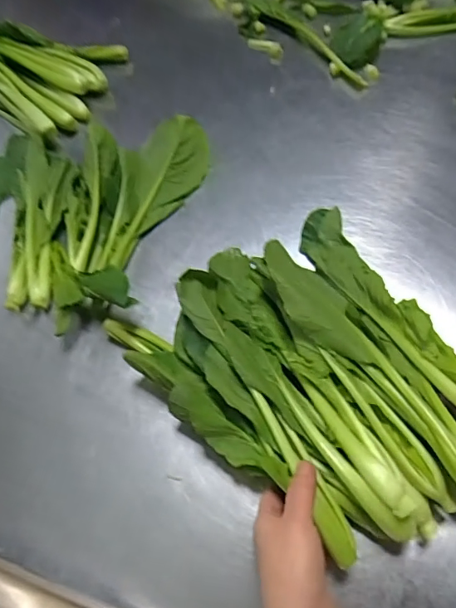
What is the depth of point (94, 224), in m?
0.485
